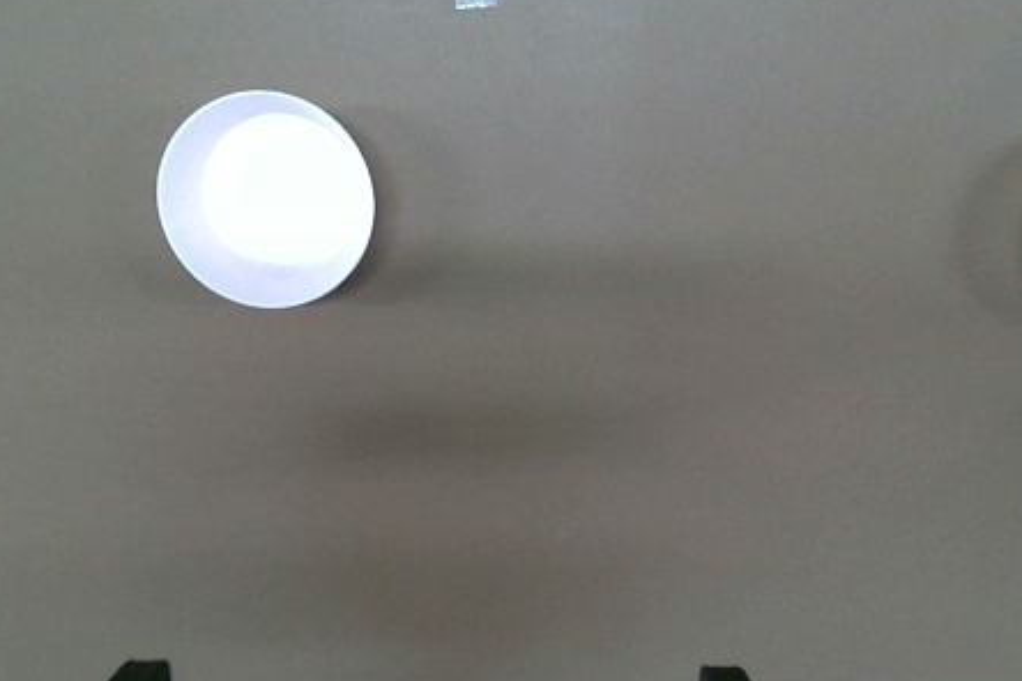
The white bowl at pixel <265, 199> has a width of 12.4 cm.
